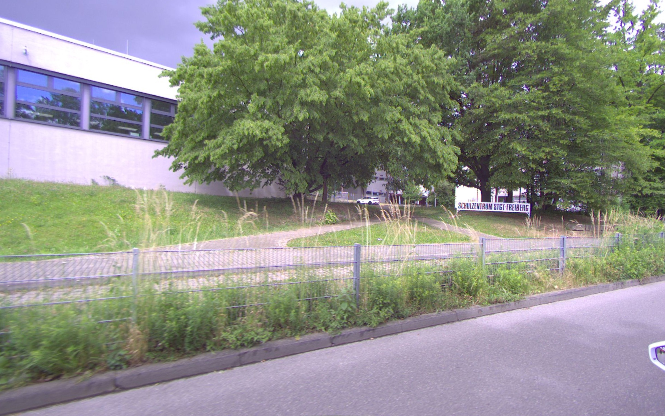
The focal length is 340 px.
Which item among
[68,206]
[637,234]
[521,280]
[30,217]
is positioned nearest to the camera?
[521,280]

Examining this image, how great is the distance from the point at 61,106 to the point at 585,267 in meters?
23.7

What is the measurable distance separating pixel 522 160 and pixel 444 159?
878cm

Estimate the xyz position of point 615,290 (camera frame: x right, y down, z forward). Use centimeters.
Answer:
(543, 149, 659)

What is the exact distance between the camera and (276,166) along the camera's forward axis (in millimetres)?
15471

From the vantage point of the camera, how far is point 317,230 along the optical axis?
1271cm

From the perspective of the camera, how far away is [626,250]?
7909 millimetres

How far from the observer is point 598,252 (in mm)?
7516

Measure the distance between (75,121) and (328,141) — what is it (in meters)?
13.9

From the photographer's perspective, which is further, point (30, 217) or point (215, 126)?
point (215, 126)

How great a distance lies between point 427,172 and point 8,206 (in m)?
15.4

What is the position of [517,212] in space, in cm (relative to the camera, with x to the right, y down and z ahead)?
(1128, 11, 2106)

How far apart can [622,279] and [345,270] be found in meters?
6.02

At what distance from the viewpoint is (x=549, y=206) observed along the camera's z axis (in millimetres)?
21599

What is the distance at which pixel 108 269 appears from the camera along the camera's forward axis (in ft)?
21.3

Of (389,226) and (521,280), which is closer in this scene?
(521,280)

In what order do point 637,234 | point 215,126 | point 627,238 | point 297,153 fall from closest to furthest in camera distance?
1. point 627,238
2. point 637,234
3. point 215,126
4. point 297,153

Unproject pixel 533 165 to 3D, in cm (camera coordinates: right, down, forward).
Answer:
(1042, -227, 1788)

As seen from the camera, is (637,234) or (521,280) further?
(637,234)

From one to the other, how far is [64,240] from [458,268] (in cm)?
1004

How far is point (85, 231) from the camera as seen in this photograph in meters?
10.1

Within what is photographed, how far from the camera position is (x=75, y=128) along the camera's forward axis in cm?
1861

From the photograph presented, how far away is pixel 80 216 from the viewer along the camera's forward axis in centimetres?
1067
